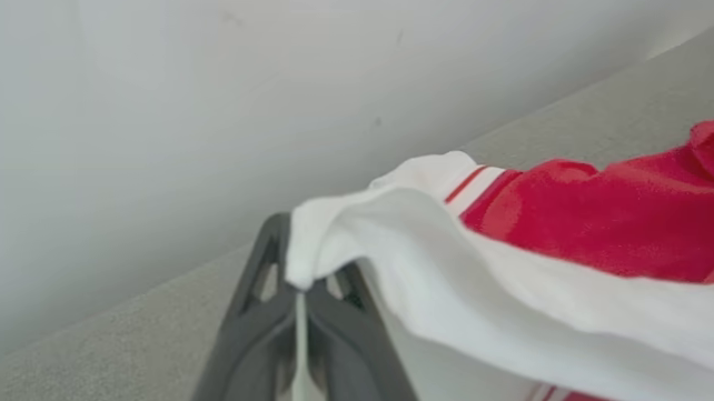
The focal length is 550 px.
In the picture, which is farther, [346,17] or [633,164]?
[346,17]

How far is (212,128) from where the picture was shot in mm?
462

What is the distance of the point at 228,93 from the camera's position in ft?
1.468

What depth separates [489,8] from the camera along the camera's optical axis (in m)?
0.509

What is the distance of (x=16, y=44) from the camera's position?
13.73 inches

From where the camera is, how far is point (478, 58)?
0.543m

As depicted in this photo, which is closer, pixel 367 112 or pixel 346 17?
pixel 346 17

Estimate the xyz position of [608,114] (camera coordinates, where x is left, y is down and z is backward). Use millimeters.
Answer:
(-193, -66, -441)

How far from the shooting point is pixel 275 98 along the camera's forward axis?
0.471 metres

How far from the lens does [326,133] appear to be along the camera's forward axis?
0.521 metres

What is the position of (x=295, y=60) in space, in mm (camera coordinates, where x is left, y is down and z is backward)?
(52, -119, -455)

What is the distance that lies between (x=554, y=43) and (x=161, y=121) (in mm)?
398

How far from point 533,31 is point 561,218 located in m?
0.263

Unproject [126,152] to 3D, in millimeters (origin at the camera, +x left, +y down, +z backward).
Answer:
(194, -40, -439)

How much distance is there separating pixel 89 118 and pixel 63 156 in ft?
0.134

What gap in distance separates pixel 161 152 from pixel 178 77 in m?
0.072

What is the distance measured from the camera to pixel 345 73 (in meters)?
0.486

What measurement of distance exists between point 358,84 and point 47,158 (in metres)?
0.276

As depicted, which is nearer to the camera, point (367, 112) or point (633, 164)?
point (633, 164)

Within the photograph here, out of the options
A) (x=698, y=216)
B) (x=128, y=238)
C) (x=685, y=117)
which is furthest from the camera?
(x=128, y=238)

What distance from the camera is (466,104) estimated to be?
57.7 cm

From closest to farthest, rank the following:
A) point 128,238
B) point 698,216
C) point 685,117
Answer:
1. point 698,216
2. point 685,117
3. point 128,238

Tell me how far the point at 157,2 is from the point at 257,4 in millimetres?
76
